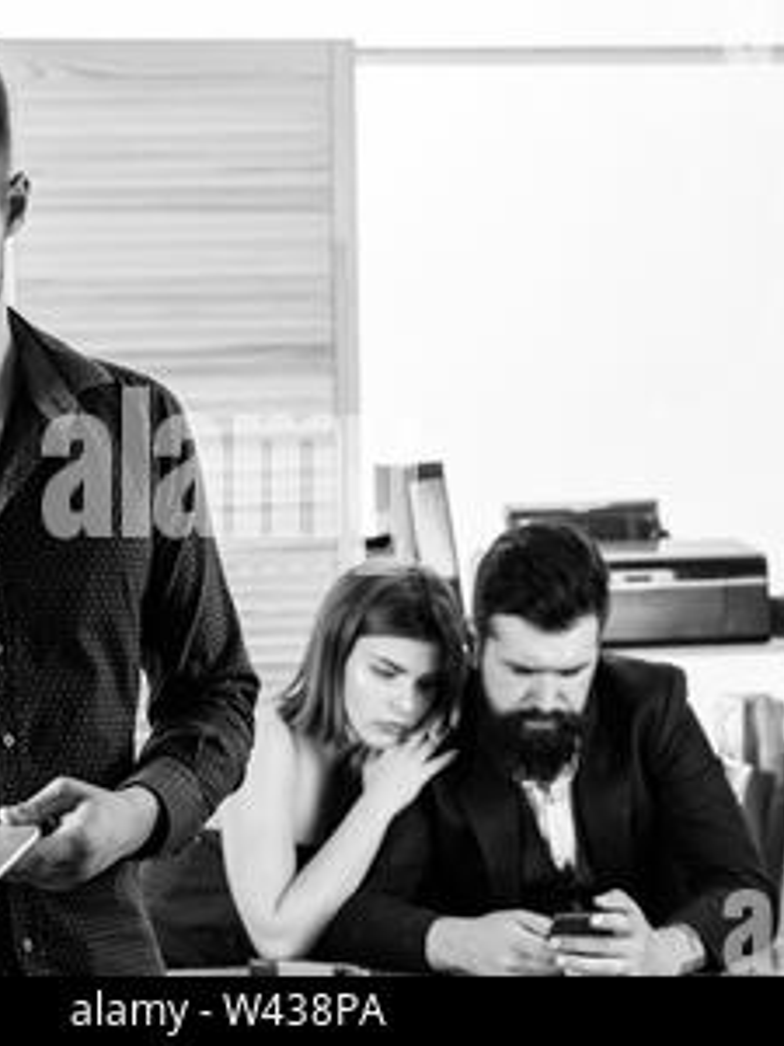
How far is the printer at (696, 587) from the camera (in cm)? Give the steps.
Edges: (608, 595), (770, 589)
Physical size ≈ 26.6 cm
Size in the image = √((770 - 608)² + (595 - 589)²) = 162 px
Focal length ≈ 2370 px
Distance from the camera = focal length × physical size / size in the image = 2370 × 26.6 / 162 = 389.1 cm
